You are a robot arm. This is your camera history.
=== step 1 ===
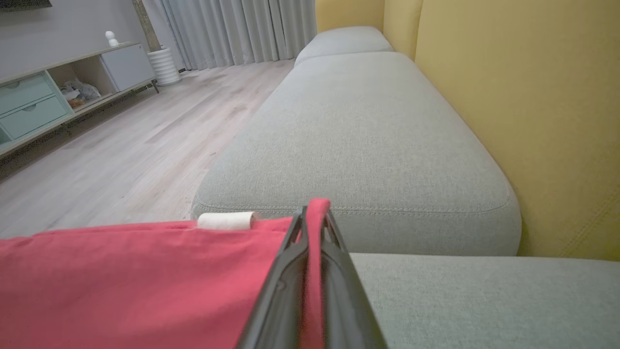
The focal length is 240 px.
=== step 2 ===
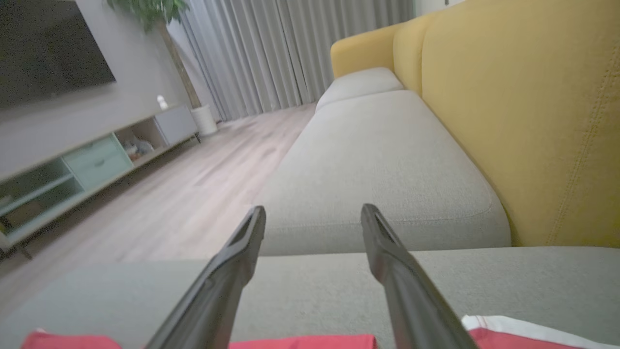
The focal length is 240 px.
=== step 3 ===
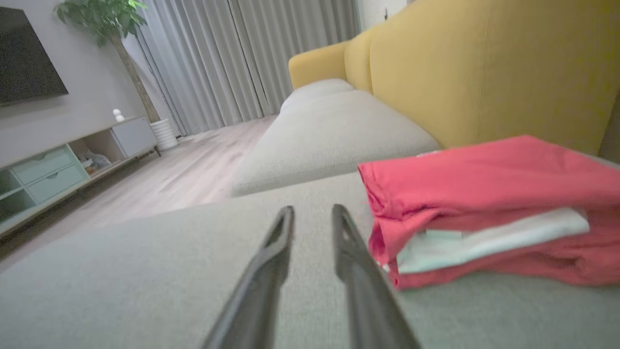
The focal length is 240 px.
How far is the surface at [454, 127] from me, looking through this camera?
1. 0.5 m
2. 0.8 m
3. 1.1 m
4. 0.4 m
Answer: 1. 0.5 m
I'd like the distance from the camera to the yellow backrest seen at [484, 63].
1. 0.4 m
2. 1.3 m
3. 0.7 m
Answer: 1. 0.4 m
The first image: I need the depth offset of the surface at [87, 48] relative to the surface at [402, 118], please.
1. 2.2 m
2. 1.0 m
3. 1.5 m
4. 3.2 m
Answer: 3. 1.5 m
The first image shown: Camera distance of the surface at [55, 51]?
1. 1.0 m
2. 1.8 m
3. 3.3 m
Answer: 2. 1.8 m
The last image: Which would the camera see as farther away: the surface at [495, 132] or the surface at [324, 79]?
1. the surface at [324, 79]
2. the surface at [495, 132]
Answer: 1. the surface at [324, 79]
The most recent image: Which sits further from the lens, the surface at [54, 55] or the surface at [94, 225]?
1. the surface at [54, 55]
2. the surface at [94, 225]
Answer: 1. the surface at [54, 55]
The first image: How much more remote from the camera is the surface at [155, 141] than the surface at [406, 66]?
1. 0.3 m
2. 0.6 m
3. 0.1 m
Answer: 2. 0.6 m
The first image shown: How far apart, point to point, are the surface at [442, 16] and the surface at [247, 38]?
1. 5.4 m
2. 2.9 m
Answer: 2. 2.9 m
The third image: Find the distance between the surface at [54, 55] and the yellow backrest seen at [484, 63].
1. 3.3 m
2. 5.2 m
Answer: 1. 3.3 m
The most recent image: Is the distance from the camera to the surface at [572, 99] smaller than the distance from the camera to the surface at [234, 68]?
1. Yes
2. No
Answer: 1. Yes
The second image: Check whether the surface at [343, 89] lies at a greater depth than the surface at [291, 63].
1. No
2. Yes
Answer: 1. No
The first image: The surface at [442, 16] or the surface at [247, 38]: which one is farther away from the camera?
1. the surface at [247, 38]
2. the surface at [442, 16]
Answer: 1. the surface at [247, 38]
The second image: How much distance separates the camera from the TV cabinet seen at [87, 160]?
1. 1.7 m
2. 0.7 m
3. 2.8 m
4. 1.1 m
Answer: 1. 1.7 m
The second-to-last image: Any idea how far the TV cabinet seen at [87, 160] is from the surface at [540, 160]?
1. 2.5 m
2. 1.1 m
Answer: 1. 2.5 m
